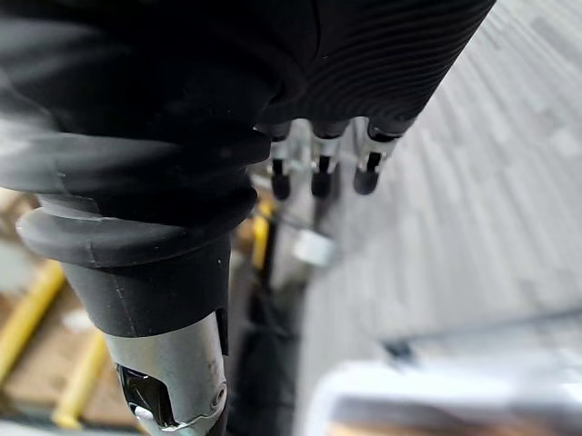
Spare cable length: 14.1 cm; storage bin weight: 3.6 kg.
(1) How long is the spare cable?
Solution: 14.1 cm
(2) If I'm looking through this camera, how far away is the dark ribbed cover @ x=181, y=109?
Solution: 0.053 meters
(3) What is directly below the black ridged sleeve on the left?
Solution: A silver metal finger segment is directly below it.
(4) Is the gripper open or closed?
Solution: The gripper looks open, with nothing held between its fingers.
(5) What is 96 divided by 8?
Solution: 96 divided by 8 is 12.
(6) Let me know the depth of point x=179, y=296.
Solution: 0.075 meters
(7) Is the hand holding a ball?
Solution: No, it isn't.
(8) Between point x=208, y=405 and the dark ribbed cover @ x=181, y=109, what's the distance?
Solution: 0.098 meters
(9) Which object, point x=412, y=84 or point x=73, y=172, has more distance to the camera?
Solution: Point x=412, y=84
